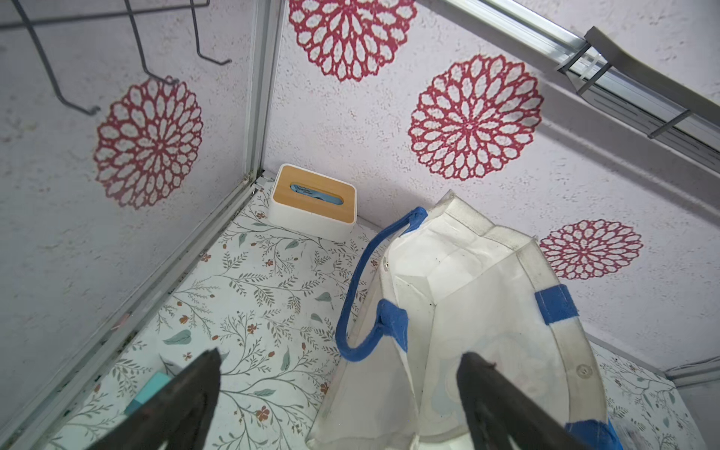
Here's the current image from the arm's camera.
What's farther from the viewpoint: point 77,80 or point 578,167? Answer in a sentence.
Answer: Between point 77,80 and point 578,167, the object deeper in the scene is point 578,167.
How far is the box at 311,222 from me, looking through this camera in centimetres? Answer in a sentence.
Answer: From where the picture was taken, the box at 311,222 is about 52 centimetres away.
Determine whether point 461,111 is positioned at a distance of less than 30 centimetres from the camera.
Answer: no
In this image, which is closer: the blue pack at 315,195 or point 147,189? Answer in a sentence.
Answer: When the blue pack at 315,195 and point 147,189 are compared by distance to the camera, the closer is point 147,189.
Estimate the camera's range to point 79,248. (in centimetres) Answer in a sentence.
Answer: The camera's distance to point 79,248 comes out to 29 centimetres.
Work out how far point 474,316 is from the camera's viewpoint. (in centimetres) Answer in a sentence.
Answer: The camera sees point 474,316 at a depth of 40 centimetres.
